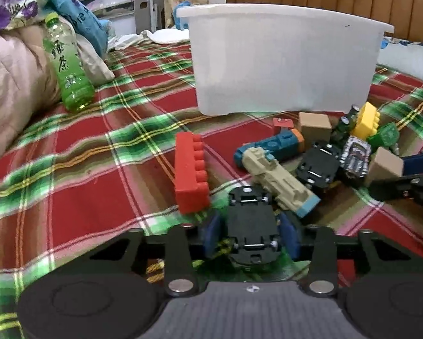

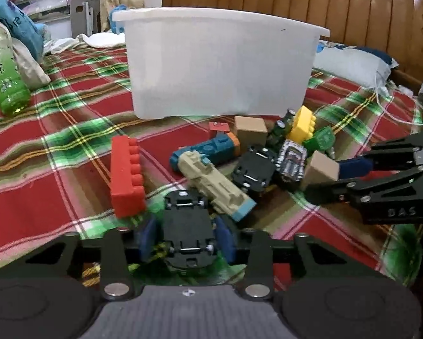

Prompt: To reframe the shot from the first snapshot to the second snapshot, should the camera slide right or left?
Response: right

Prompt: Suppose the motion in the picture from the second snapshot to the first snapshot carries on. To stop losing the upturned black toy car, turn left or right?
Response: right

